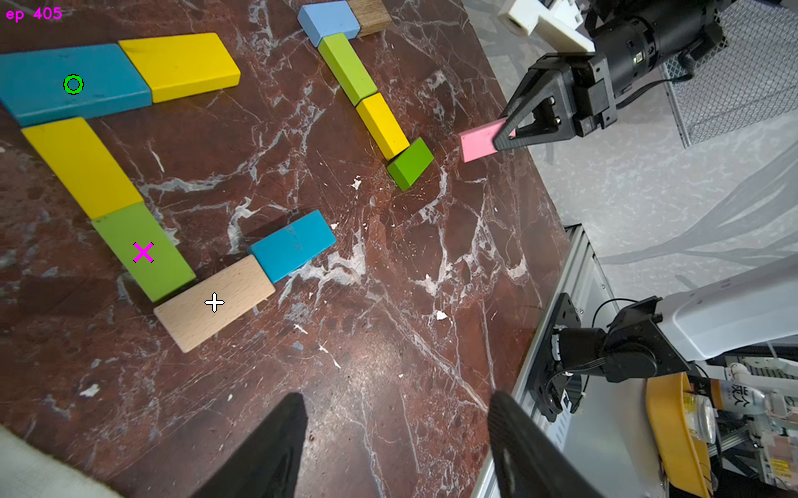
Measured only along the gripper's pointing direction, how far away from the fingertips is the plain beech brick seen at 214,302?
0.077 meters
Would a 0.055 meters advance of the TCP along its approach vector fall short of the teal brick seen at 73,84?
Yes
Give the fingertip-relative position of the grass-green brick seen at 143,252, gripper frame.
0.144 meters to the left / 0.015 meters up / 0.077 meters forward
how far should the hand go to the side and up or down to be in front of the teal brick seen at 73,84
0.176 meters to the left / 0.094 meters up
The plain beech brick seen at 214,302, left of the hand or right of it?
Left
